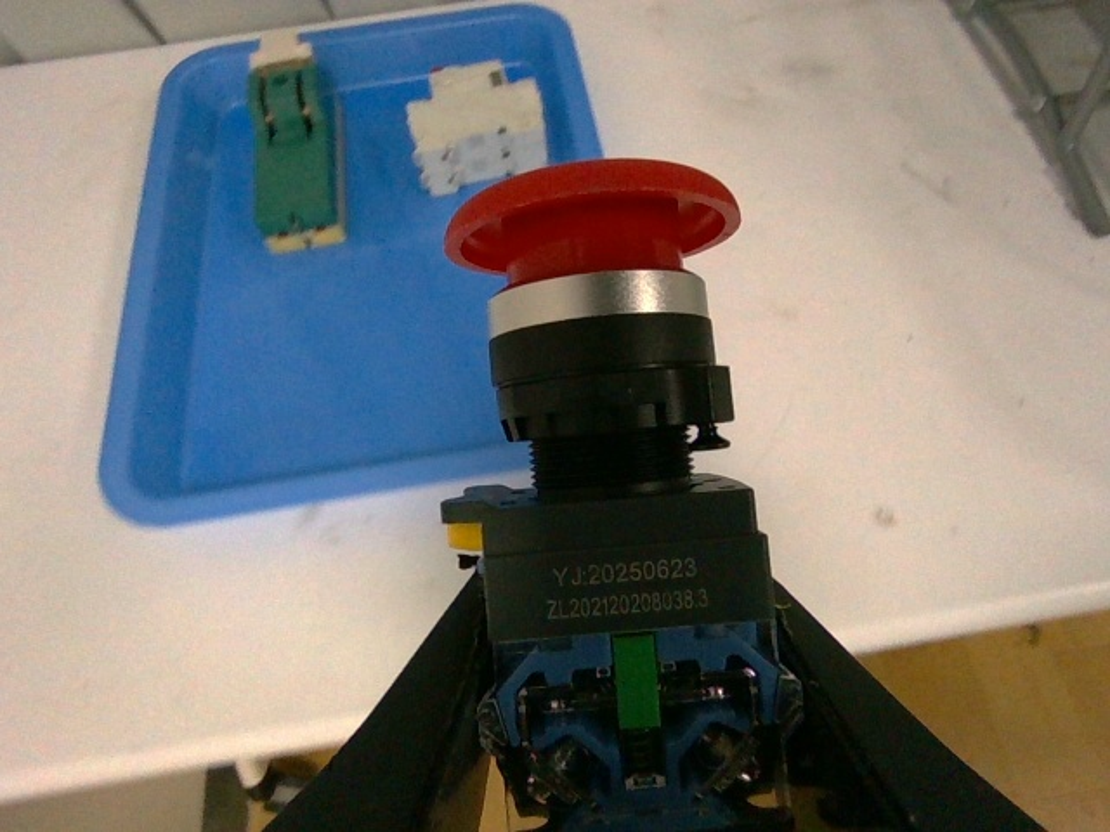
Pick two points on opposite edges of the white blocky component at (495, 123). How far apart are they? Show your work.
Physical size ≈ 7.3 cm
Endpoints: (412, 136), (544, 116)
Size in the image = √((544 - 412)² + (136 - 116)²) = 134 px
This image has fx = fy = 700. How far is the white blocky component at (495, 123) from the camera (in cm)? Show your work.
Depth = focal length · physical size / size in the image = 700 · 7.3 / 134 = 38.1 cm
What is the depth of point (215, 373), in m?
0.359
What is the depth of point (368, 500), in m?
0.331
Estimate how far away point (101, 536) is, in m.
0.330
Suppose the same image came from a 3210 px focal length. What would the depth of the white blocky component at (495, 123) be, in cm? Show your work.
Depth = focal length · physical size / size in the image = 3210 · 7.3 / 134 = 174.9 cm
